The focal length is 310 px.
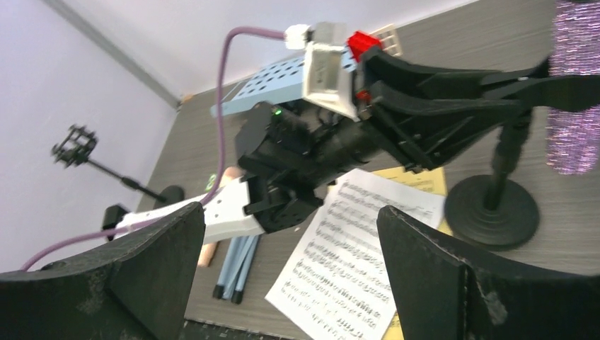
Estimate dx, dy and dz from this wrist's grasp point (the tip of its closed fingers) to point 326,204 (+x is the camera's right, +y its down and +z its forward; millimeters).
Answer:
(61, 41, 443)

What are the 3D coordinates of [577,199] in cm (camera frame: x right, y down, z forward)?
(37.3, 3.4, 40.3)

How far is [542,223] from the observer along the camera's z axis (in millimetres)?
409

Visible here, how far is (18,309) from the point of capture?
51mm

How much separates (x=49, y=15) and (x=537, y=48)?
118.7 cm

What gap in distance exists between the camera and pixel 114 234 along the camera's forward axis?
0.391 m

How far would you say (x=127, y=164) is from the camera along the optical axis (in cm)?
100.5

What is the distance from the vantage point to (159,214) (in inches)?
14.59

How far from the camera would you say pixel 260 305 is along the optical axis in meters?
0.563

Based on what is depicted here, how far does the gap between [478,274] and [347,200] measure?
1.686 ft

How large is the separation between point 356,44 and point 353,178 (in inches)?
9.51

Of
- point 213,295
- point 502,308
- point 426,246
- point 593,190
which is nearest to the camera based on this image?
point 502,308

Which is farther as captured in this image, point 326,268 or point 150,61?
point 150,61

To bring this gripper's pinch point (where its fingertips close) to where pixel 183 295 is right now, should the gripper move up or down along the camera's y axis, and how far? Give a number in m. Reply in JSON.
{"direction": "down", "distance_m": 0.030}

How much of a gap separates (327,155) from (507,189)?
0.284 meters

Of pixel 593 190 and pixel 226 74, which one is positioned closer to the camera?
pixel 593 190

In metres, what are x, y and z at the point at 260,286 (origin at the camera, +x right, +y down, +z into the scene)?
(-0.069, 0.215, 0.582)

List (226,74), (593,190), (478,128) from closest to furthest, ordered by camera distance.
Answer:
(478,128) → (593,190) → (226,74)

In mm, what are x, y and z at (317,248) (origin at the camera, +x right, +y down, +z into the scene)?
(38, 137, 559)

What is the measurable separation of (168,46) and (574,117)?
40.10 inches

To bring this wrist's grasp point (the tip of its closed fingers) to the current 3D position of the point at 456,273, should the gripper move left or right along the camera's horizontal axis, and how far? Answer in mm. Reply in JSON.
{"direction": "right", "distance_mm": 43}

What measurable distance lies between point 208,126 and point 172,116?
310 millimetres

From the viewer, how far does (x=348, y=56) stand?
0.699 metres

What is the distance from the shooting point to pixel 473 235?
1.349ft

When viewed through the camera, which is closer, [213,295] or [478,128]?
[478,128]

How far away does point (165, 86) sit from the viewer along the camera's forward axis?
112.5 cm

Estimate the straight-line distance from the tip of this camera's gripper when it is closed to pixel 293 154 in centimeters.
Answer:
15.6
